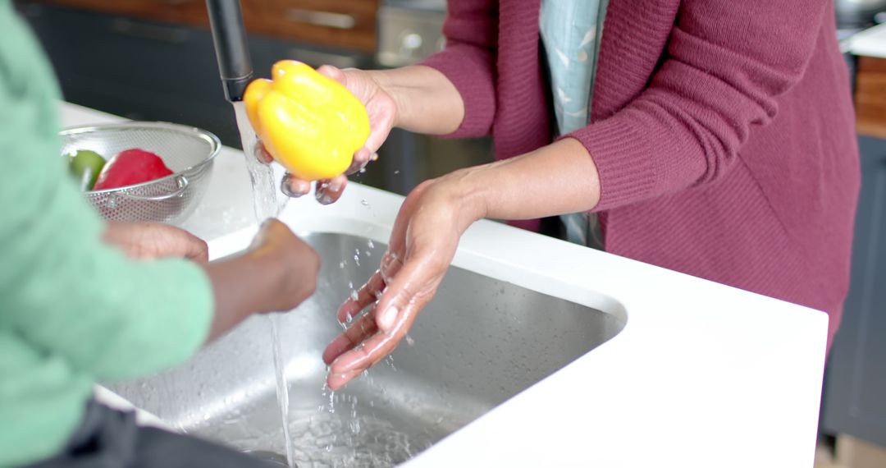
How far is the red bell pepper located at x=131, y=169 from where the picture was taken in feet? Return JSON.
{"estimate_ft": 6.5}
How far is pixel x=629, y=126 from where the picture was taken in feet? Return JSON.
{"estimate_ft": 6.1}
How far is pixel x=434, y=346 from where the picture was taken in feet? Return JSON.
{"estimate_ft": 6.7}
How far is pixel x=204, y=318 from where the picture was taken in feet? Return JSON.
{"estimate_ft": 4.0}
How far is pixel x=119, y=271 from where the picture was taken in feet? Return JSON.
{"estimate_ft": 3.9}
